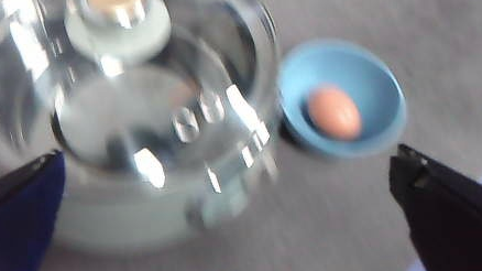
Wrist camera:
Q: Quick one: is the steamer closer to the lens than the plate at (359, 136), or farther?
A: Closer.
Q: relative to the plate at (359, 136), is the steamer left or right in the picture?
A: Left.
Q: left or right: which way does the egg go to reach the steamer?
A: Left.
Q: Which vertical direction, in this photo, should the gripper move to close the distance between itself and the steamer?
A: Down.
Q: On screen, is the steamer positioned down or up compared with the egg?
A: Down.
